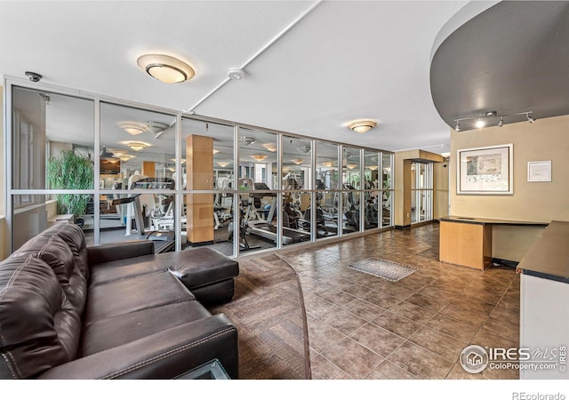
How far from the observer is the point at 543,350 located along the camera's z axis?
1363mm

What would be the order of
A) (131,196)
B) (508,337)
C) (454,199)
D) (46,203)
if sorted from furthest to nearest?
(454,199) > (131,196) > (46,203) > (508,337)

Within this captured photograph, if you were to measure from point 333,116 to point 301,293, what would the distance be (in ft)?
9.50

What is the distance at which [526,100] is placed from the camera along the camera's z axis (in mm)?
2869

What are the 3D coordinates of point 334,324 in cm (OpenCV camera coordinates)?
(51, 126, 240)

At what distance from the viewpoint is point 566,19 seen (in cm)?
153

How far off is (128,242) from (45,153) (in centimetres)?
166

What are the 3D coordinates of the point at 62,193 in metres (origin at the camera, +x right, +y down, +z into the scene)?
(-2.91, -0.09, 3.13)

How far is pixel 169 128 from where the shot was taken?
4.19 metres

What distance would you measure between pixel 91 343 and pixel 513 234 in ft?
18.9

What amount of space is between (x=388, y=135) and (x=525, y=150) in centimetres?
234

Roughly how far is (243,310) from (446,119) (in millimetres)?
3986

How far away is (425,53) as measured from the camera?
2.17 meters

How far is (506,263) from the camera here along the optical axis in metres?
4.18

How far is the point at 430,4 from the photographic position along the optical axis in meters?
1.61

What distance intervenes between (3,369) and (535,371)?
2.60 m

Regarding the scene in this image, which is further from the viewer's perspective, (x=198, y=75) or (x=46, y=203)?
(x=46, y=203)

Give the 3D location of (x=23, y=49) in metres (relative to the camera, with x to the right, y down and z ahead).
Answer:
(-2.36, -1.37, 2.16)

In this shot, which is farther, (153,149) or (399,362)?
(153,149)

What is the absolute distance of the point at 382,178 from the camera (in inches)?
311

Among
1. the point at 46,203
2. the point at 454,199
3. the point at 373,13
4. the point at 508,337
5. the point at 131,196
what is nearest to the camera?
the point at 373,13

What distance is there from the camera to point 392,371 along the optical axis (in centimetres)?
179

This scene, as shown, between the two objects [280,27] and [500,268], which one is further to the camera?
[500,268]
